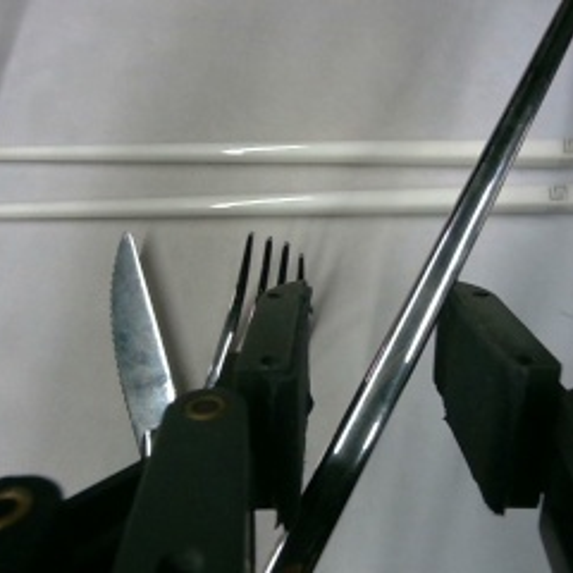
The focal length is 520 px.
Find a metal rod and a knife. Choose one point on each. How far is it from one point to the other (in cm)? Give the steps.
Metal rod: pixel (330, 488), depth ≈ 7.9 cm
Knife: pixel (139, 354), depth ≈ 14.9 cm
Difference across the image ≈ 5.6 cm
Depth difference = 14.9 - 7.9 = 7.0 cm
Total distance = sqrt(difference across the image^2 + depth difference^2) = sqrt(5.6^2 + 7.0^2) = 9.0 cm
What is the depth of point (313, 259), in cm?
15.7
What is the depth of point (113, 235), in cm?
16.6
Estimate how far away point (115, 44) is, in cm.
18.1
